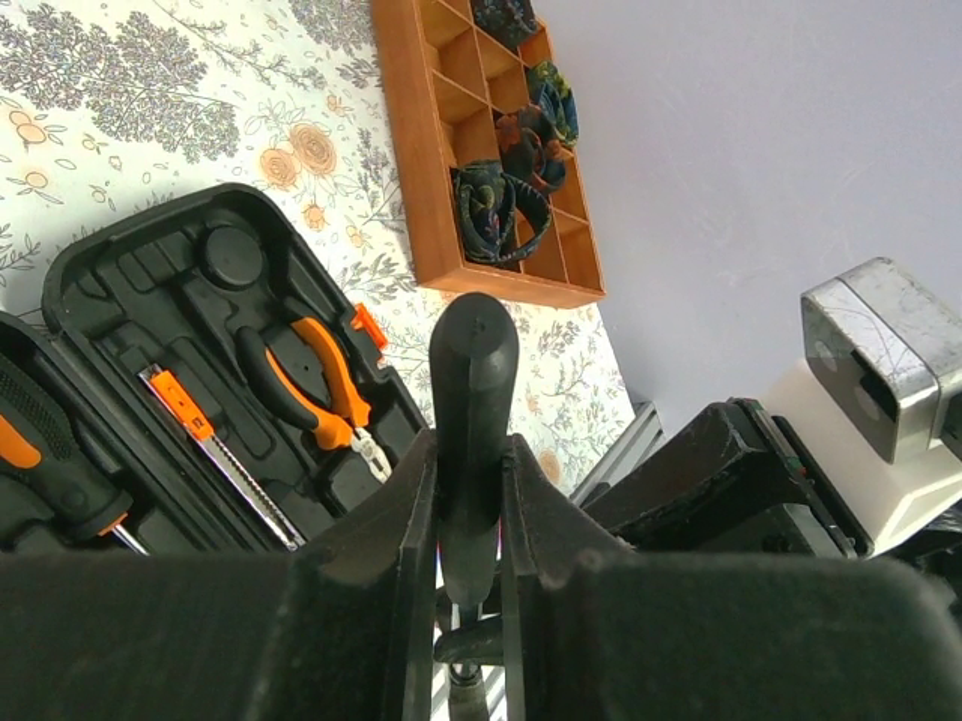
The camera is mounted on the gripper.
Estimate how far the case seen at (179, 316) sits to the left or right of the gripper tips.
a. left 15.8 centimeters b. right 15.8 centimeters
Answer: a
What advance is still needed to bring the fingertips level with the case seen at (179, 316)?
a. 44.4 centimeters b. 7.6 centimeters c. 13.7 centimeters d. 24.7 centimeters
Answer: c
